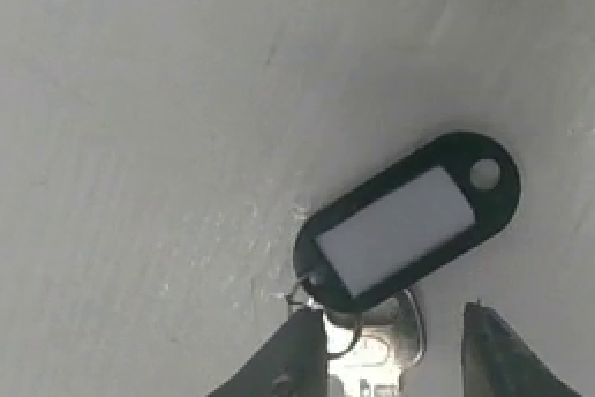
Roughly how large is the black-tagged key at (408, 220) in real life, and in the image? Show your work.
Physical size ≈ 5.0 cm
Edge pixels: (303, 286), (511, 158)
Size in pixels = √((511 - 303)² + (286 - 158)²) = 244 px
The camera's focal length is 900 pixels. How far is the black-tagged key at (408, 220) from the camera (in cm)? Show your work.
Distance from the camera = focal length × physical size / size in pixels = 900 × 5.0 / 244 = 18.4 cm
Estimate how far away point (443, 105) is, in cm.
17.4
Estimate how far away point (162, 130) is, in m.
0.180
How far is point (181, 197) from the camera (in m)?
0.183
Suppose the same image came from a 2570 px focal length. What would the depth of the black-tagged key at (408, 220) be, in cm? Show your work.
Distance from the camera = focal length × physical size / size in pixels = 2570 × 5.0 / 244 = 52.7 cm
